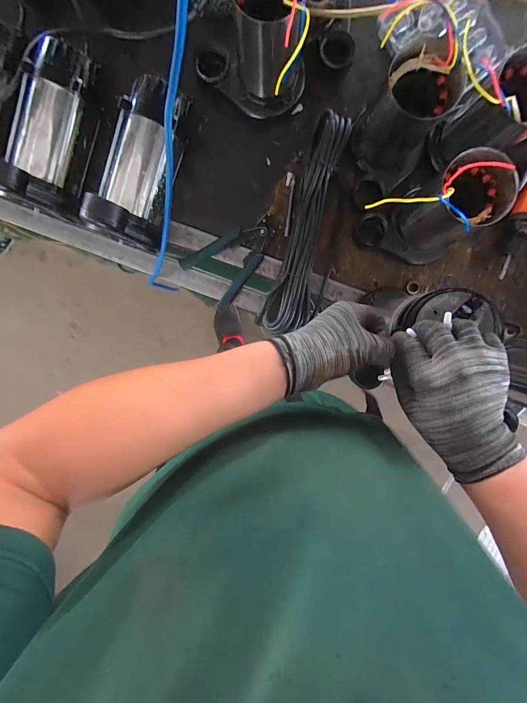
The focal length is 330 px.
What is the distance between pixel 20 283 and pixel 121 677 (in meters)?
1.621

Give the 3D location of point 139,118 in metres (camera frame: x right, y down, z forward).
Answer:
(-0.178, -0.334, 0.477)

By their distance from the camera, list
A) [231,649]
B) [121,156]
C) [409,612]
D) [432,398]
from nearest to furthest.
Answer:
1. [231,649]
2. [409,612]
3. [432,398]
4. [121,156]

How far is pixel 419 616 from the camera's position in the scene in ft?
0.689

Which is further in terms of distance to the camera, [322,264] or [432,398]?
[322,264]

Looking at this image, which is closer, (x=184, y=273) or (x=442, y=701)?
(x=442, y=701)

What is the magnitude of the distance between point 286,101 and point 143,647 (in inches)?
25.91

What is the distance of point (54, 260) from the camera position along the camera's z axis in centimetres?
134.6

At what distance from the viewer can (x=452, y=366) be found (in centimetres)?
30.7

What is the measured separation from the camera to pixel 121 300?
4.537 ft

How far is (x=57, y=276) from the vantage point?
1.357 m

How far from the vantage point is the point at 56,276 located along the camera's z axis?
4.455ft

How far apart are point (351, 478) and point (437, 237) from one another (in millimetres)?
436

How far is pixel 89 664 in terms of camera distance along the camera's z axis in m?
0.149

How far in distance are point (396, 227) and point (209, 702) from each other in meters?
0.579

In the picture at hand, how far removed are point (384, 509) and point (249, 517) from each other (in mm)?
120

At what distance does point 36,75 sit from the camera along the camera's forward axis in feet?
1.552

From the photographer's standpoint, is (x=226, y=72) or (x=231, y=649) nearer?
(x=231, y=649)

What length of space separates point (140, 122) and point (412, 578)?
2.021ft

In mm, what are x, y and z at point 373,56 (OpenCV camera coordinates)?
(181, -486, 548)

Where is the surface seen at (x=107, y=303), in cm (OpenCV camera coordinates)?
(-64.8, -19.9, 137.9)

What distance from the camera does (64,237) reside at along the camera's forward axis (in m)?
0.584

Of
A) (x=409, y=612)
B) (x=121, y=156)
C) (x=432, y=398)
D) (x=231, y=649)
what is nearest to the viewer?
(x=231, y=649)
